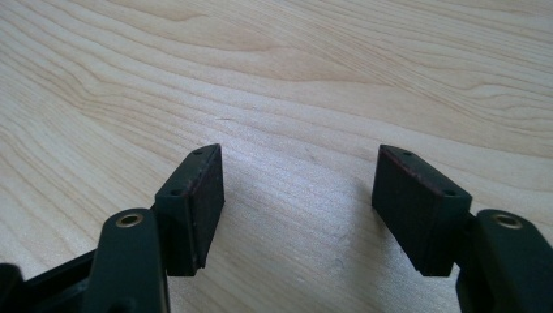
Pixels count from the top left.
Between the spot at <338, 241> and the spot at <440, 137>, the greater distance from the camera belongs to the spot at <440, 137>.
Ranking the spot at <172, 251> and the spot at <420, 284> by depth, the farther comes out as the spot at <420, 284>.
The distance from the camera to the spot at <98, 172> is 4.8 inches.
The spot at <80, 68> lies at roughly 5.8 inches from the camera.
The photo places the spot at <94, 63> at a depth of 5.9 inches.
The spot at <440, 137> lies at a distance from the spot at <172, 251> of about 4.8 inches.
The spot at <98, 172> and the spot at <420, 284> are 5.4 inches apart.
